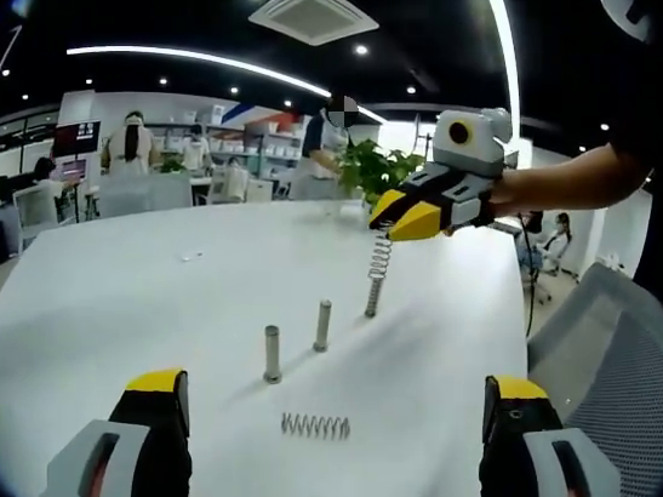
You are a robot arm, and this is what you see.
Question: Can the camera see the pins right now? Return a boolean.
Answer: true

Question: Of the two, the point at x=276, y=51 and the point at x=330, y=238, which is closest to the camera? Reply in plain English.
Answer: The point at x=330, y=238 is the nearer one.

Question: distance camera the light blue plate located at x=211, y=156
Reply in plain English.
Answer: I can't spot any light blue plate.

